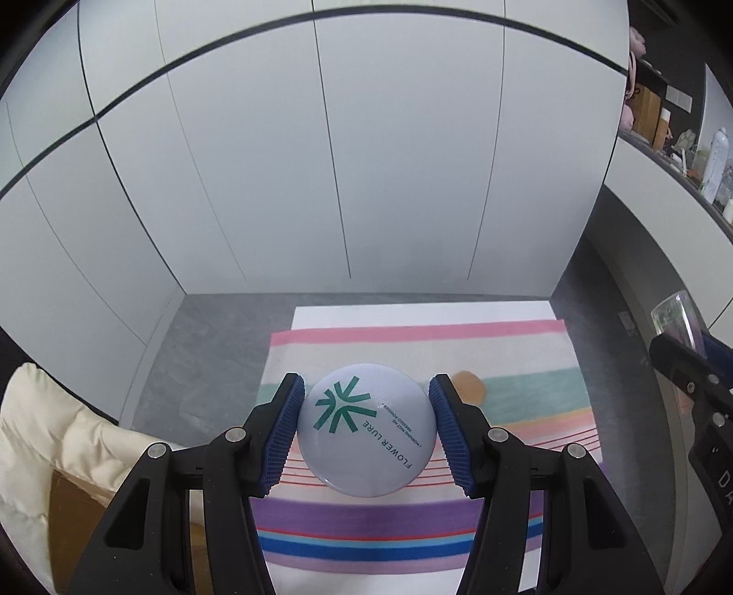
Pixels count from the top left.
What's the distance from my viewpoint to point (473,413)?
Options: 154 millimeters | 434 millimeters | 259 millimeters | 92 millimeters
92 millimeters
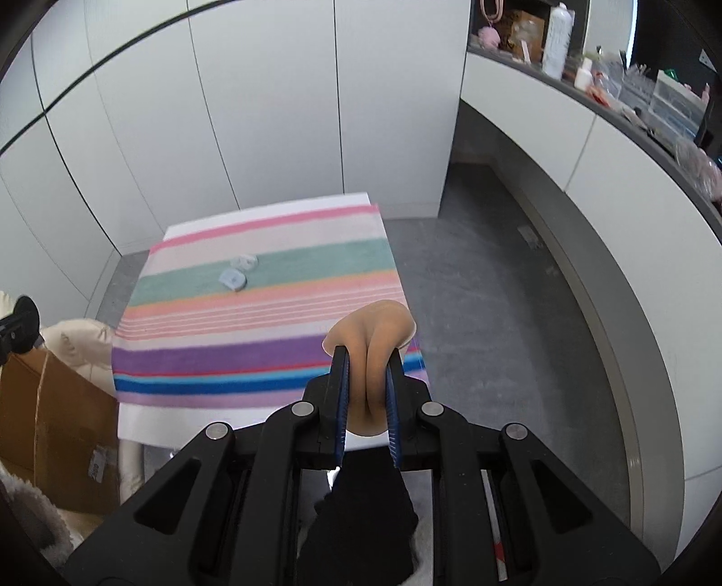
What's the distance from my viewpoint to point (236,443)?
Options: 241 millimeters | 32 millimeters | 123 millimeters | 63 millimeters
63 millimeters
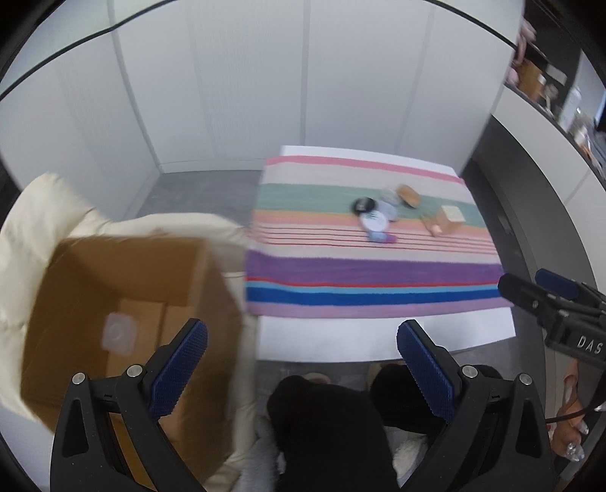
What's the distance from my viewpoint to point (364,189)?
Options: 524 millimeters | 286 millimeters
524 millimeters
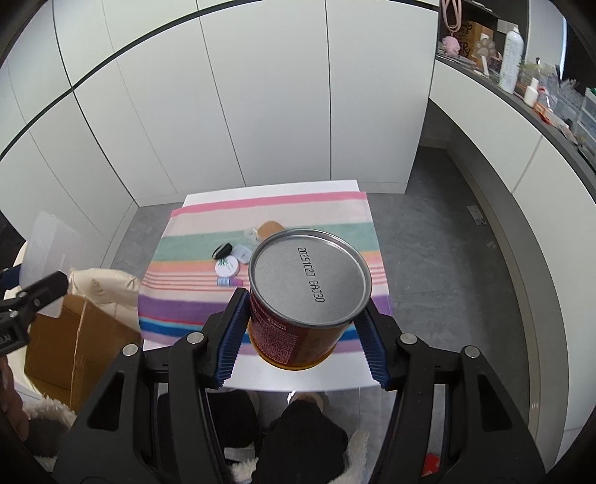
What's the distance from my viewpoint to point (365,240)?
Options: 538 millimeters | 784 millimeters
538 millimeters
